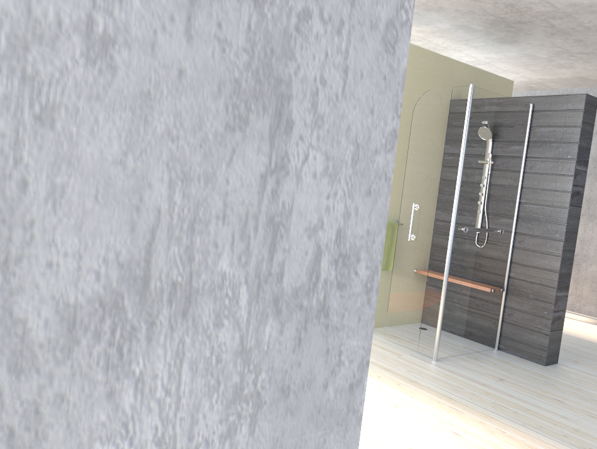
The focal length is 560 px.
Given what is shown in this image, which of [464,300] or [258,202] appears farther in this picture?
[464,300]

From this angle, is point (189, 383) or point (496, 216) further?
point (496, 216)

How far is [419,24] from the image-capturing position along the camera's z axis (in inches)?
200

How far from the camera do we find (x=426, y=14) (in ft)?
15.6

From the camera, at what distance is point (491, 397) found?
3586 mm

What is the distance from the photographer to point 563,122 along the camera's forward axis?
4.36m

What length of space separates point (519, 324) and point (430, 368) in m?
1.05

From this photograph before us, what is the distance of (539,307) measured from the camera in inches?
175

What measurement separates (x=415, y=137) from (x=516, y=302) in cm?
161

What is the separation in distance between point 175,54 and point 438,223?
417 cm

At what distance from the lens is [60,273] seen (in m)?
0.19

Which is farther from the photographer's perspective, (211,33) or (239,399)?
(239,399)

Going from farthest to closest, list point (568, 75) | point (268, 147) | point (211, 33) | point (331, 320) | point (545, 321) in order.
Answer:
point (568, 75) > point (545, 321) > point (331, 320) > point (268, 147) > point (211, 33)

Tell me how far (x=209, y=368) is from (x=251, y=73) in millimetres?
124

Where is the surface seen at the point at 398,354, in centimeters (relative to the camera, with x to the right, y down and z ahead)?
(77, 100, 427)

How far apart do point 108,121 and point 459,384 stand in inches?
154

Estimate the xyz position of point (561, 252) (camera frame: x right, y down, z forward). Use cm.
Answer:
(205, 22, 433)

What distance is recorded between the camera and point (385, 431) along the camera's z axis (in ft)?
9.56

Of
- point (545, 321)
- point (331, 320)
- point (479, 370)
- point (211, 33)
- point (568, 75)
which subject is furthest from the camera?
point (568, 75)

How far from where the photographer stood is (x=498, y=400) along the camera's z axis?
3.54 meters

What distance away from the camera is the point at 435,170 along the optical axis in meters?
4.27

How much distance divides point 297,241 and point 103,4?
0.12 m

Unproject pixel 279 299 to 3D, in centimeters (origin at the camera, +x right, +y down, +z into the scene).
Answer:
(-1, 3, 25)
